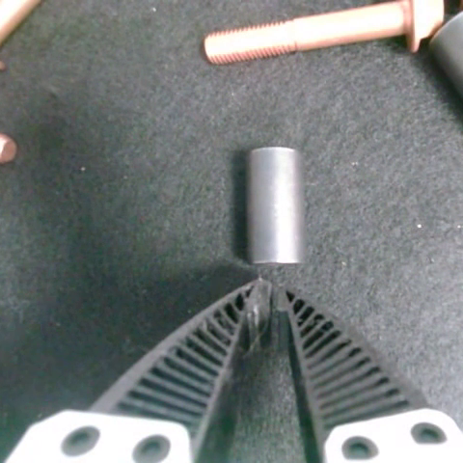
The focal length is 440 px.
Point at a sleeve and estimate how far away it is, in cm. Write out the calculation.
Position in the image: (275, 204)
Edge pixels: (275, 147), (275, 263)
Span in the image = 263 − 147 = 116 px
Physical span ≈ 3.6 cm
Distance = focal length × physical span ÷ span in the image = 440 × 3.6 ÷ 116 = 13.7 cm
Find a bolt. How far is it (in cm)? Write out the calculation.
Position in the image: (316, 33)
Edge pixels: (205, 39), (441, 23)
Span in the image = √((441 − 205)² + (39 − 23)²) = 237 px
Physical span ≈ 7.8 cm
Distance = focal length × physical span ÷ span in the image = 440 × 7.8 ÷ 237 = 14.5 cm
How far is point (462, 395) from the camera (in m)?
0.137
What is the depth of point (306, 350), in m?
0.100
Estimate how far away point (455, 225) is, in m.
0.143
